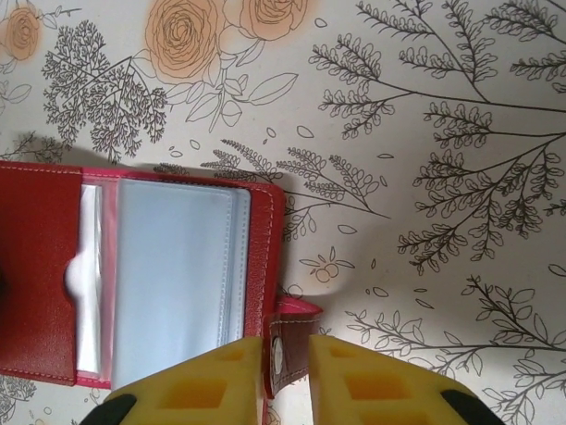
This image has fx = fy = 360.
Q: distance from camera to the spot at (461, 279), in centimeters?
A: 11.0 centimeters
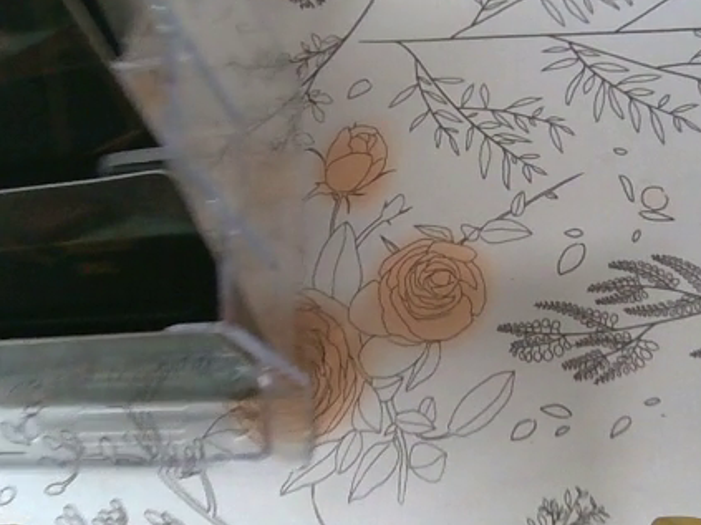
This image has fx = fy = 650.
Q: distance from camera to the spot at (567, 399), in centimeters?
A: 14.9 centimeters
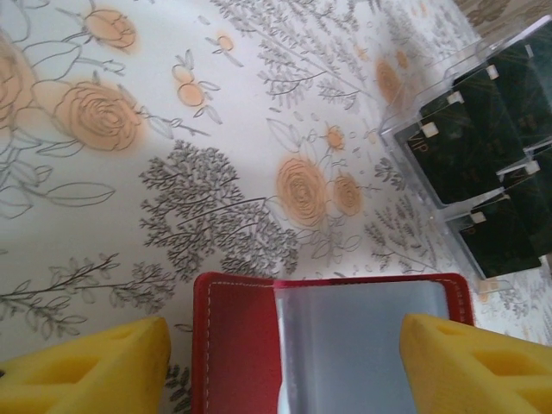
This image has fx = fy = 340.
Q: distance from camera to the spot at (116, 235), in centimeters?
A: 11.8 centimeters
